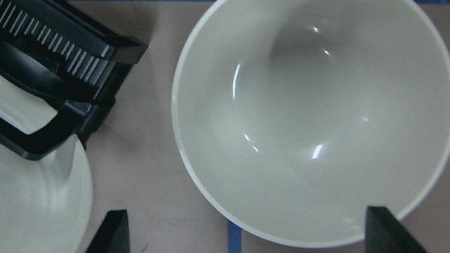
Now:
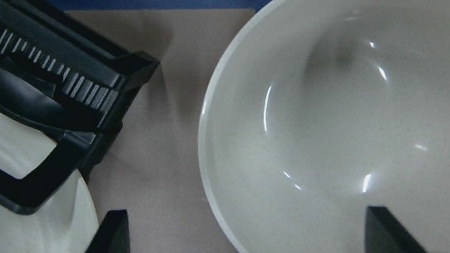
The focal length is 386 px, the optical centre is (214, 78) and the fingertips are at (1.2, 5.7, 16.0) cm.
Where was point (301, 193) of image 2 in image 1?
[265, 160]
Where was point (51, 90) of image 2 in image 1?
[56, 67]
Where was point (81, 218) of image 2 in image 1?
[78, 173]
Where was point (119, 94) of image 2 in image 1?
[112, 70]
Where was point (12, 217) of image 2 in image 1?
[20, 169]
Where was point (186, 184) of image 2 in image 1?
[170, 154]
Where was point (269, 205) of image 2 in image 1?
[236, 168]
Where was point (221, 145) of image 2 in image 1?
[195, 116]
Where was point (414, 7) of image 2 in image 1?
out of view
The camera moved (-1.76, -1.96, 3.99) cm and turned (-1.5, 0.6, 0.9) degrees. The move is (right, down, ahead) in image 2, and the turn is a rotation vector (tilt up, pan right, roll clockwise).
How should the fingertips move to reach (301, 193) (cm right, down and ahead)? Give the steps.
In image 1: (265, 160)
Lens distortion: small
Without the rotation = (265, 160) rotated by (1.5, -0.6, -0.9) degrees = (262, 149)
Shift in y = 149 − 193 = -44 px
Pixels from centre = 149 − 78 = 71 px
Depth = (focal length × move down − pixels from centre × move ahead) / shift = (386 × (-1.96) − 71 × 3.99) / (-44) = (-756.56 − 283.29) / (-44) = -1039.85 / (-44) = 23.6 cm
Right of the camera = (x − centre x) × depth / focal length = (301 − 214) × 23.6 / 386 = 5.3 cm
Down from the camera = (y − centre y) × depth / focal length = (193 − 78) × 23.6 / 386 = 7.0 cm
Offset = (right, down, depth) − fingertips = (5.3, 7.0, 23.6) − (1.2, 5.7, 16.0) = (4.1, 1.3, 7.6) cm
Between the fingers? no
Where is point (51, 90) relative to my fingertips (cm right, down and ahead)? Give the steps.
In image 1: (56, 67)
Lens distortion: small
Without the rotation = (56, 67) rotated by (1.5, -0.6, -0.9) degrees = (51, 59)
Shift in y = 59 − 90 = -31 px
Pixels from centre = 59 − 78 = -19 px
Depth = (focal length × move down − pixels from centre × move ahead) / shift = (386 × (-1.96) − (-19) × 3.99) / (-31) = (-756.56 − (-75.81)) / (-31) = -680.75 / (-31) = 22.0 cm
Right of the camera = (x − centre x) × depth / focal length = (51 − 214) × 22.0 / 386 = -9.3 cm
Down from the camera = (y − centre y) × depth / focal length = (90 − 78) × 22.0 / 386 = 0.7 cm
Offset = (right, down, depth) − fingertips = (-9.3, 0.7, 22.0) − (1.2, 5.7, 16.0) = (-10.5, -5.0, 6.0) cm
Between the fingers? no
